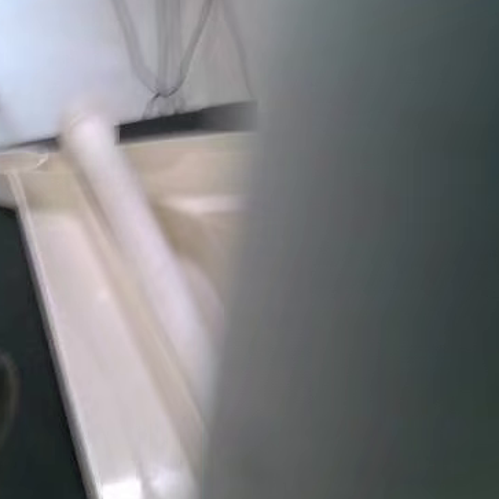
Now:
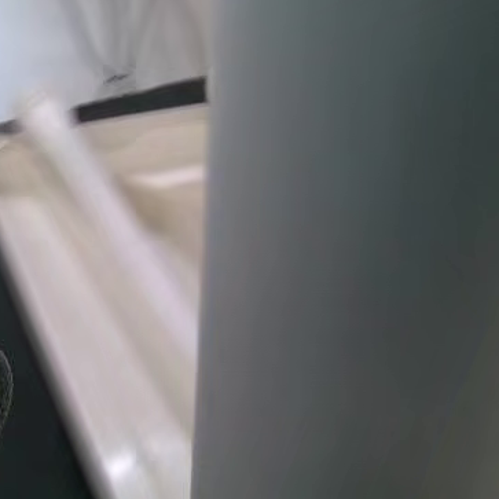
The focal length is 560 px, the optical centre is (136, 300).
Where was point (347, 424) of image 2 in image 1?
out of view
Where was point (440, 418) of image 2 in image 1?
out of view
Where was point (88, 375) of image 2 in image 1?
[106, 401]
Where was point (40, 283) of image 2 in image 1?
[68, 303]
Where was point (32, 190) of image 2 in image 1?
[68, 208]
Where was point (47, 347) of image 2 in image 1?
[69, 368]
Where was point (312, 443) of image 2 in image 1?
out of view
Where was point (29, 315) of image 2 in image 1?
[55, 334]
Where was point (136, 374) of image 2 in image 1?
[154, 403]
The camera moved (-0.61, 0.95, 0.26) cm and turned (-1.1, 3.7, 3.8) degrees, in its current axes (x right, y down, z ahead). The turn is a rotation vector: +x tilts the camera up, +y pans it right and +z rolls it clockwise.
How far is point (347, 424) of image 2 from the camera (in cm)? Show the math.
In image 1: out of view, so can't triangulate
Depth by eye ≈ 4.6 cm
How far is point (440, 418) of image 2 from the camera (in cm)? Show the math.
In image 1: out of view, so can't triangulate
Depth by eye ≈ 4.3 cm
